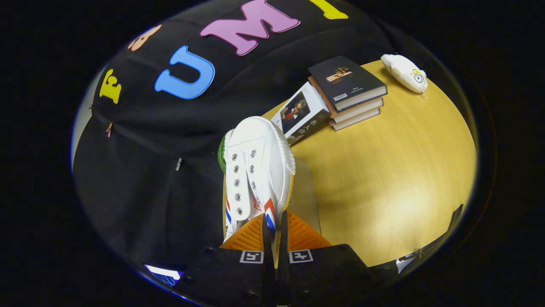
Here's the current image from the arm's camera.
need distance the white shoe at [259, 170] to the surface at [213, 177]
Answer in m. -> 1.102 meters
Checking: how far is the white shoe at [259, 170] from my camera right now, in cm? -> 14.2 centimeters
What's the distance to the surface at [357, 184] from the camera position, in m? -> 0.330 meters
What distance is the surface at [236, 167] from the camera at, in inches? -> 6.3 inches
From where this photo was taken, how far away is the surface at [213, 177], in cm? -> 109.7 centimeters
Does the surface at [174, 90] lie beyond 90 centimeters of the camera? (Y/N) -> N
